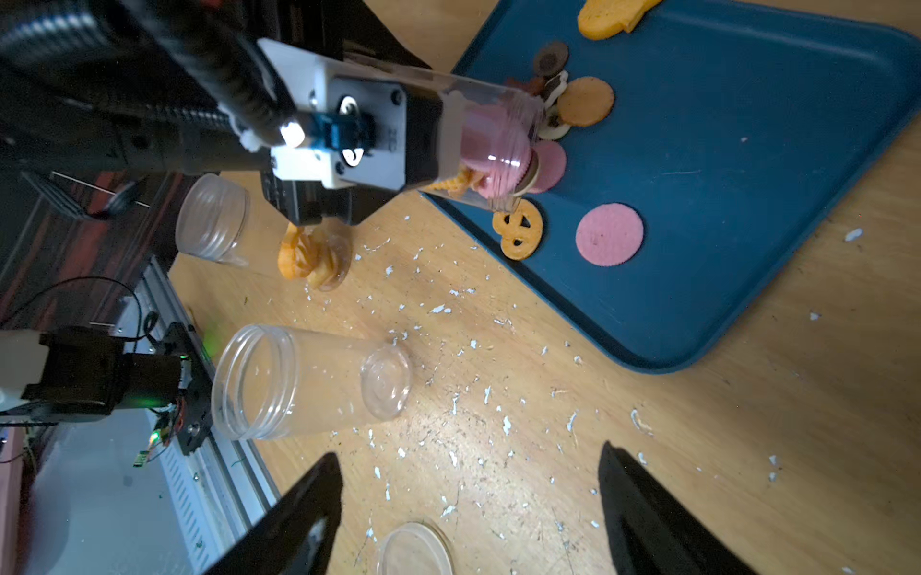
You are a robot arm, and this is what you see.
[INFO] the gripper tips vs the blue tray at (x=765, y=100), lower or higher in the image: lower
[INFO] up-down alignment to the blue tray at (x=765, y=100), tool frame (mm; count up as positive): 94
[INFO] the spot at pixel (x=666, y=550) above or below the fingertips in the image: below
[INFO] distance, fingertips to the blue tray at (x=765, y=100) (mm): 263
